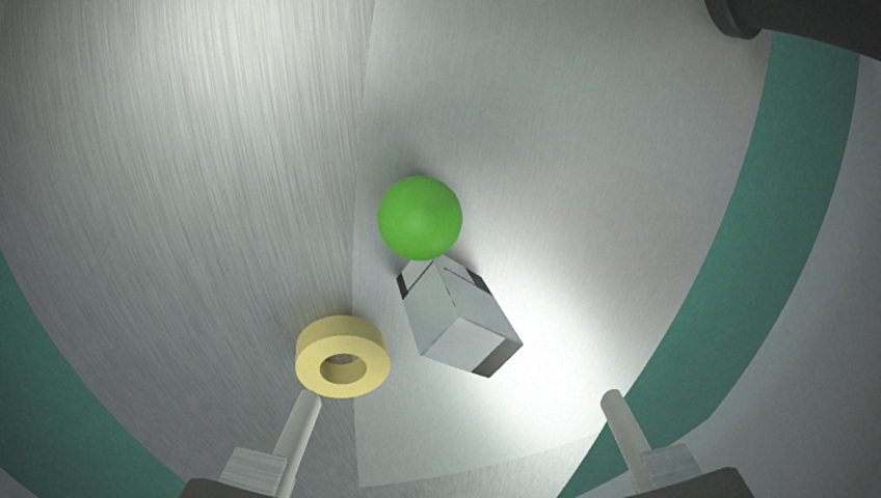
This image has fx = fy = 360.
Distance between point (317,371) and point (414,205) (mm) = 136
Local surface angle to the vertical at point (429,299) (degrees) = 0
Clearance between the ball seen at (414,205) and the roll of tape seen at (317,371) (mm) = 65
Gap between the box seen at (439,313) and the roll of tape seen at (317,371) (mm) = 38
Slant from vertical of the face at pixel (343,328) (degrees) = 0
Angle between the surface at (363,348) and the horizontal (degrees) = 0
